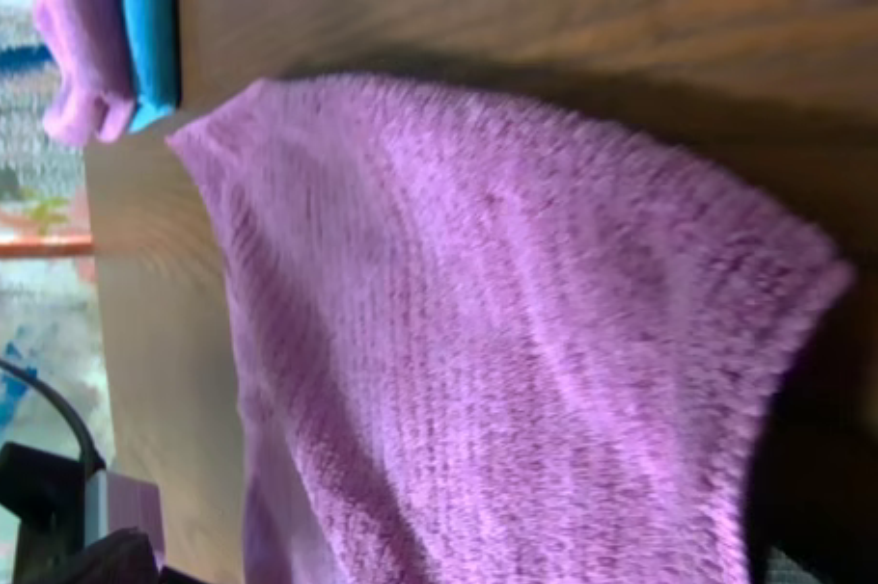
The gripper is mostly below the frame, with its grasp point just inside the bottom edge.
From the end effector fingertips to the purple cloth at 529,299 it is six centimetres.
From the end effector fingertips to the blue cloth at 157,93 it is thirty-eight centimetres.
